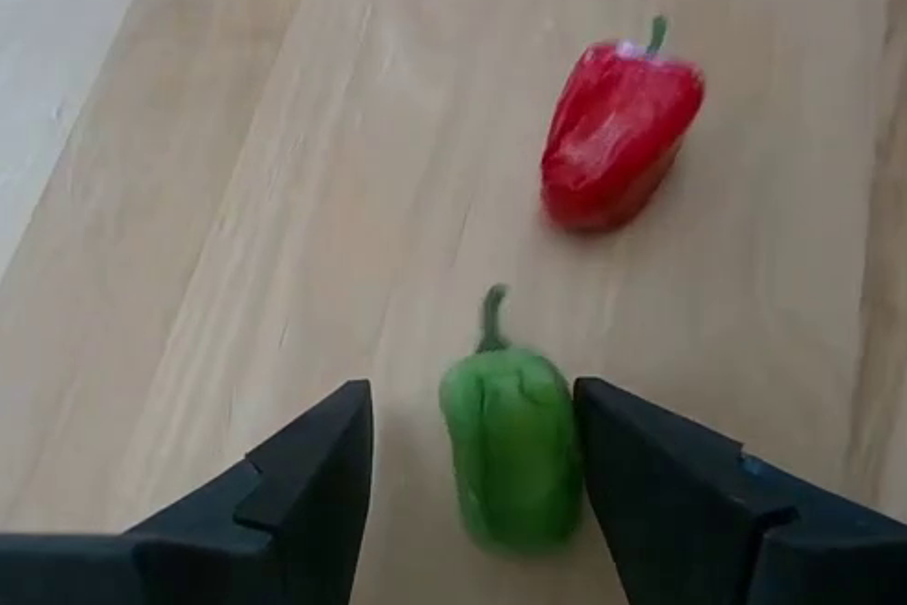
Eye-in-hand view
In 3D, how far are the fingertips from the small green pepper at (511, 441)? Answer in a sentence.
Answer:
The distance separating the small green pepper at (511, 441) from the fingertips is 1.1 centimeters.
